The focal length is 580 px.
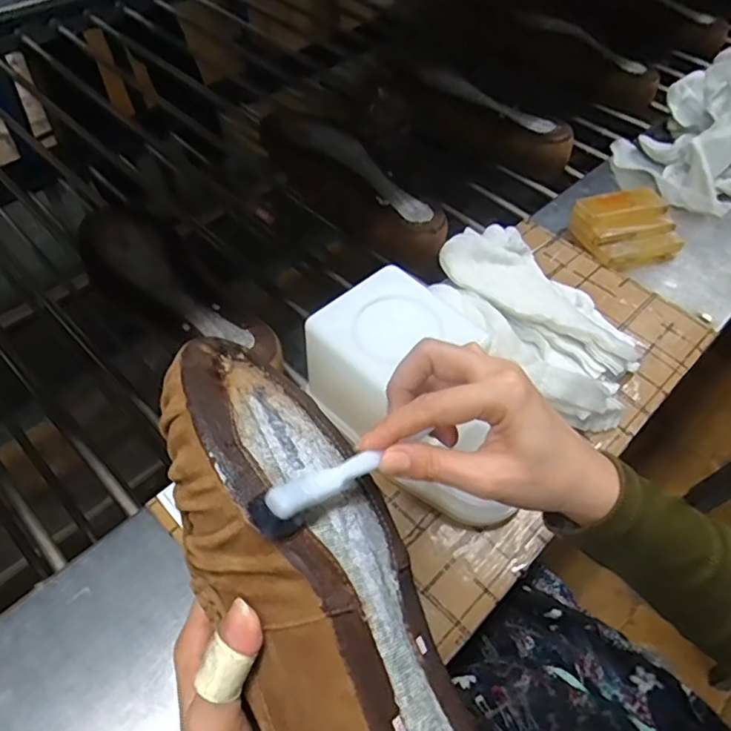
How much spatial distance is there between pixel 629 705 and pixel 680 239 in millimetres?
476

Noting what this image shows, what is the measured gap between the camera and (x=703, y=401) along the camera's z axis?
1.414 metres

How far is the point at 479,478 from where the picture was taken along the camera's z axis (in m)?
0.282

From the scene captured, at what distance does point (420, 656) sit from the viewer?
10.71 inches

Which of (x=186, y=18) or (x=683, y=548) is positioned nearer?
(x=683, y=548)

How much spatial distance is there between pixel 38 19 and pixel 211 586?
46.16 inches

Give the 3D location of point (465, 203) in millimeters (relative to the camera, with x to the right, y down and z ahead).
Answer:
(141, -227, 807)

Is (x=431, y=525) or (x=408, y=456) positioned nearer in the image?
(x=408, y=456)

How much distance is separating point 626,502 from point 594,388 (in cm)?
18.2

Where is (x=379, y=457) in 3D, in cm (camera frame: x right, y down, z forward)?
(0.7, 4.6, 28.7)

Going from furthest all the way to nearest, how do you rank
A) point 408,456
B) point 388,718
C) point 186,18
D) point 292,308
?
1. point 186,18
2. point 292,308
3. point 408,456
4. point 388,718

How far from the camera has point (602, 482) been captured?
300 millimetres

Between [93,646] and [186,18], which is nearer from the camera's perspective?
[93,646]

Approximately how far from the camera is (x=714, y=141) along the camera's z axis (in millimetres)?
665

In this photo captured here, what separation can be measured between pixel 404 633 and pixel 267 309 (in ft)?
1.419

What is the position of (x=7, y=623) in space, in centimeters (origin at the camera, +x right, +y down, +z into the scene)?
(-24.5, 17.7, 39.5)

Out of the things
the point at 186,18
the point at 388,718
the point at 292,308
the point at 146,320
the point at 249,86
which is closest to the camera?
the point at 388,718

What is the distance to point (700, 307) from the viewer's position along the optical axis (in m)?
0.606

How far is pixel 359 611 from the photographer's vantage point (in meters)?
0.258

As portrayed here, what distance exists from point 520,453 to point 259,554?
0.131 metres

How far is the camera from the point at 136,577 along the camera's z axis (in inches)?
16.22

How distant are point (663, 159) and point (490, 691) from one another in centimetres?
65.9

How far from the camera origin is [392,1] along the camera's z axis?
1.197m
